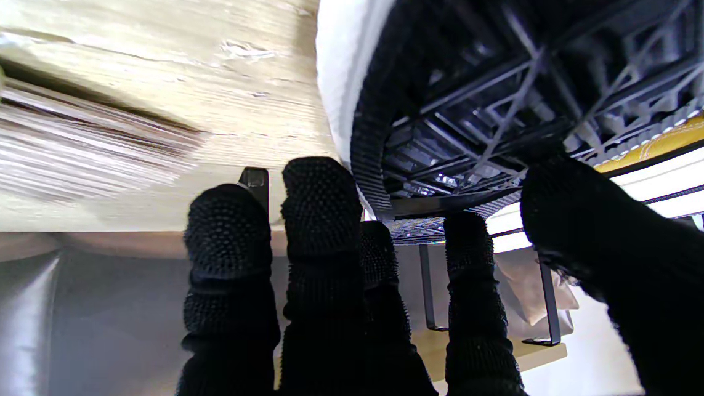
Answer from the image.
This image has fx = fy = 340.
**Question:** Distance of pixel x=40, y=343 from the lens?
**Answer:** about 36.9 cm

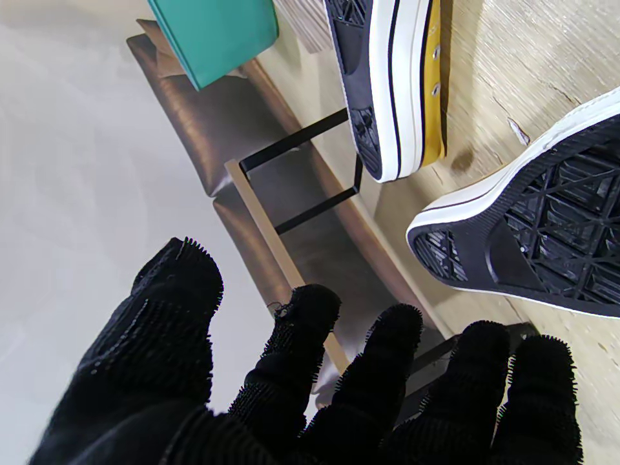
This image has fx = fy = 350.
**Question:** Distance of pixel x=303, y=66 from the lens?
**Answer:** about 51.8 cm

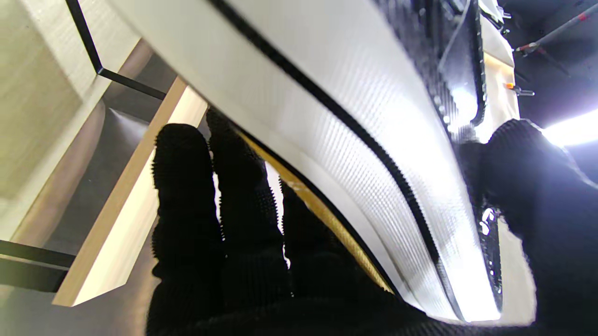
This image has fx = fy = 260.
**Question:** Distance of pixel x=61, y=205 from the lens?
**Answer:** about 39.1 cm

